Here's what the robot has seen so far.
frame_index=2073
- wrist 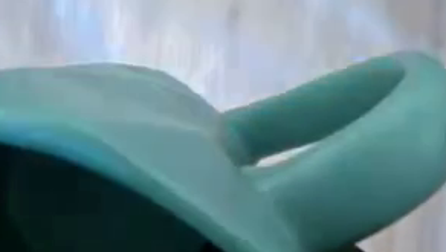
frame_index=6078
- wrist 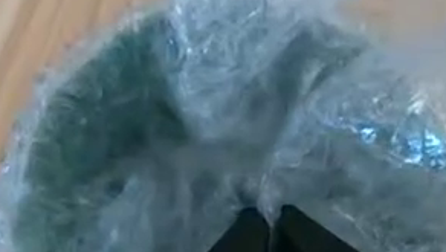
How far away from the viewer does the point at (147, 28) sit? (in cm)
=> about 13.5 centimeters
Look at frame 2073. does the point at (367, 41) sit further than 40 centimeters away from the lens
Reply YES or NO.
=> NO
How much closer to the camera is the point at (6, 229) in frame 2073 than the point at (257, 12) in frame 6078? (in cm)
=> 2.1 centimeters
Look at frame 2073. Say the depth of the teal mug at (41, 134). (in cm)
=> about 5.7 centimeters
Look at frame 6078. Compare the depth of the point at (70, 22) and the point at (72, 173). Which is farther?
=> the point at (70, 22)
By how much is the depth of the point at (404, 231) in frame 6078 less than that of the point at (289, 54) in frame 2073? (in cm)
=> 18.3 centimeters
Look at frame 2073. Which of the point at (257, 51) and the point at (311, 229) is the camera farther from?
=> the point at (257, 51)
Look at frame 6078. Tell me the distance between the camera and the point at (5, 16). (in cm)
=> about 22.3 centimeters
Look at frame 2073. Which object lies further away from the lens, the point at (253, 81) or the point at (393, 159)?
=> the point at (253, 81)
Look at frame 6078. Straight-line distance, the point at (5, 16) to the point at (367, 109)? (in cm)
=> about 16.8 centimeters
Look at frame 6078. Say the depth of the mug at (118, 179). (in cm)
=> about 13.9 centimeters
